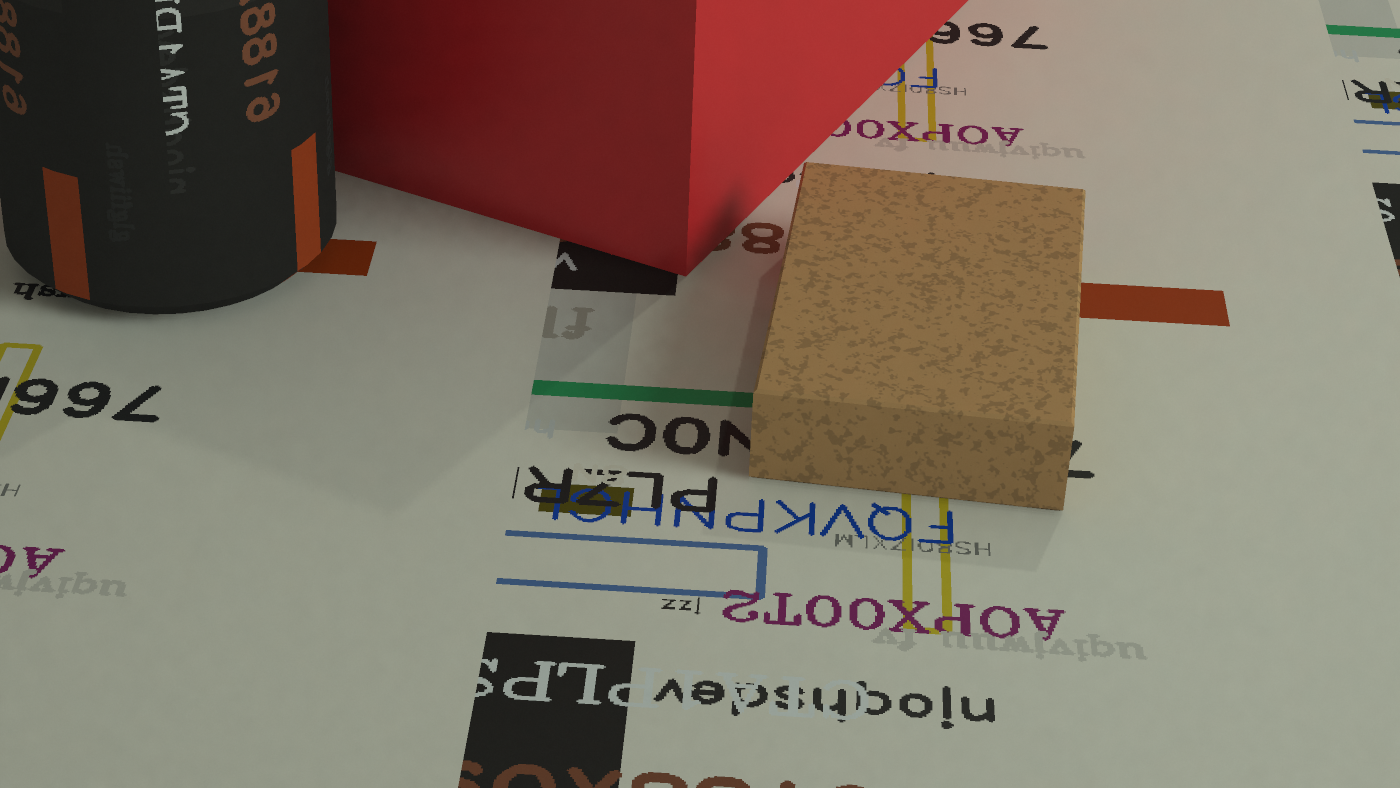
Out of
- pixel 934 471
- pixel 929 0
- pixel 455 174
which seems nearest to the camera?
pixel 934 471

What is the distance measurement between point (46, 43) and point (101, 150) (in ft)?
0.097

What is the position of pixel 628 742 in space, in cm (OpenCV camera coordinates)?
(-1.5, 7.3, 59.1)

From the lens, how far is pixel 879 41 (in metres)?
0.829

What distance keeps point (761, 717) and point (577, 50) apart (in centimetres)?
20.8

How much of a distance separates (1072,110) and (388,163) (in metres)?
0.206

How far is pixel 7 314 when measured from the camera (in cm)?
72.0

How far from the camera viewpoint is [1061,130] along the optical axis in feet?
2.697

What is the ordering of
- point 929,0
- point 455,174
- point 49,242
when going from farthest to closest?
point 929,0 > point 455,174 > point 49,242

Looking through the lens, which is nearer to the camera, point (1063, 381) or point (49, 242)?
point (1063, 381)

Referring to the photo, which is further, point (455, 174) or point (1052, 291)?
point (455, 174)

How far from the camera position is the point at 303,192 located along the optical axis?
0.721 meters

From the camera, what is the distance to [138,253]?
0.705 meters

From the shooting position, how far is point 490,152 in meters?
0.757

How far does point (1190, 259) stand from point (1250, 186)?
0.047 m

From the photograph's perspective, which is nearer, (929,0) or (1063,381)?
(1063,381)

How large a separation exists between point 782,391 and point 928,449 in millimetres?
37

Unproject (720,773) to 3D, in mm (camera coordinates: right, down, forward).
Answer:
(4, 79, 584)

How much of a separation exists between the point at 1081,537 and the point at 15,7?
285 millimetres

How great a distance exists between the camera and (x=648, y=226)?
0.744 meters

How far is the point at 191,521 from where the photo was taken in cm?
65.0

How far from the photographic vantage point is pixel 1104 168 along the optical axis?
804mm

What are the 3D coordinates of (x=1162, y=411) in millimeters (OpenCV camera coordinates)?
(116, 4, 702)
